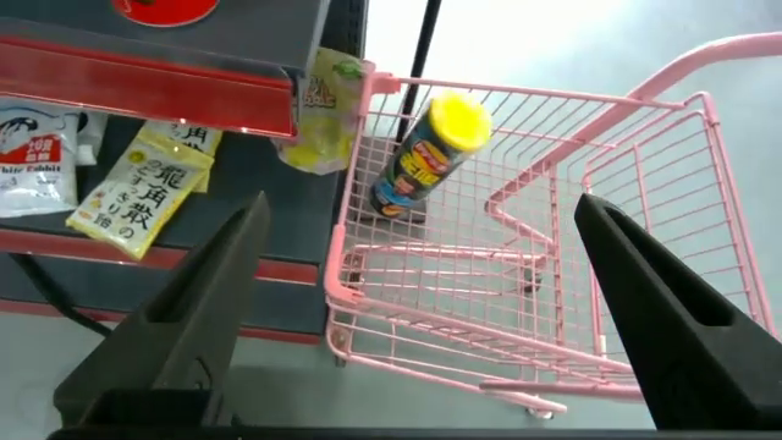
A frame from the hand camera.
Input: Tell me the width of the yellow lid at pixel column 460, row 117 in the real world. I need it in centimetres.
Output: About 6.6 cm, judging by the image.
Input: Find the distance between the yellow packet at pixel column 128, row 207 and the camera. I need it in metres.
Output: Estimated at 0.595 m.
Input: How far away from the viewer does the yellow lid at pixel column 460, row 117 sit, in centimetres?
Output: Its depth is about 39.9 cm.
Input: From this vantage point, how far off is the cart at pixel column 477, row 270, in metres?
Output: It's roughly 1.183 m from the lens.
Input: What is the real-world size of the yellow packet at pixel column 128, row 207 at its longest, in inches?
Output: It comes to about 7.3 in.
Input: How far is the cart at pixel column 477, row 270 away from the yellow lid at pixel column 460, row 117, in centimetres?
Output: Close to 84.3 cm.
